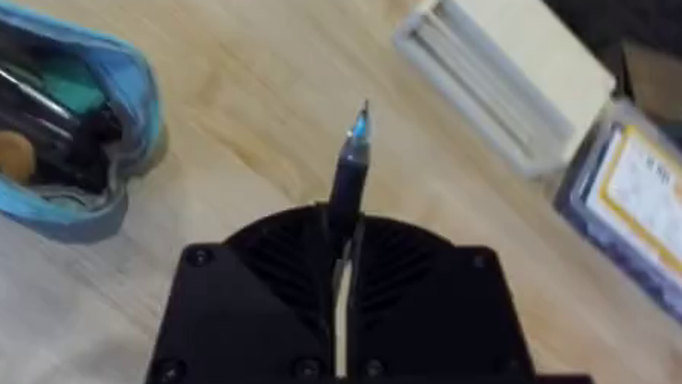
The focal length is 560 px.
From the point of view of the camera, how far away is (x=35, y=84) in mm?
351

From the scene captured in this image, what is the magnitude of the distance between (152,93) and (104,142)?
0.206 feet

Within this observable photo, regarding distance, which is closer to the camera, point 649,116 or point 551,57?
point 551,57

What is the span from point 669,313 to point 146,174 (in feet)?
1.67

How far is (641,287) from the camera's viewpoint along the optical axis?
21.64 inches

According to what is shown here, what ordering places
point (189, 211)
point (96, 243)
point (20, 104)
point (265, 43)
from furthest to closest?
point (265, 43) → point (189, 211) → point (96, 243) → point (20, 104)

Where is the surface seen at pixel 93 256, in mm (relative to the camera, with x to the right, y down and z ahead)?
(-165, 43, 373)

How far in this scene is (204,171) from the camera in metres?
0.41

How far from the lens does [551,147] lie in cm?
49.9

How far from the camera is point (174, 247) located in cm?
39.4

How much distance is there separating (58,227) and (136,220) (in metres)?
0.05

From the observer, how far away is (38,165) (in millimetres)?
344

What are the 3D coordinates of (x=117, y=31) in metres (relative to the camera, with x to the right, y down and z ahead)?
(-0.166, -0.120, 0.409)

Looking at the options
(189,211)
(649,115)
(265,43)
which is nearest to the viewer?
(189,211)

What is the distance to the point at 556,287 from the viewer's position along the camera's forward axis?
1.686 feet

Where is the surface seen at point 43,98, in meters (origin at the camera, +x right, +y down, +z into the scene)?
(-0.189, -0.060, 0.351)

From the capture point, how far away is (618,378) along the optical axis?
52.0cm

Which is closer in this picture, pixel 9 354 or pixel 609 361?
pixel 9 354

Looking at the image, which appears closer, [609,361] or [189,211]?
[189,211]

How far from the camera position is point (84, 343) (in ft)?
1.19

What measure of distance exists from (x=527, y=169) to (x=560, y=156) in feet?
0.13

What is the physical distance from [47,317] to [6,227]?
6.4 cm

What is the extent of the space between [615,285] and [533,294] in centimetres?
10.0
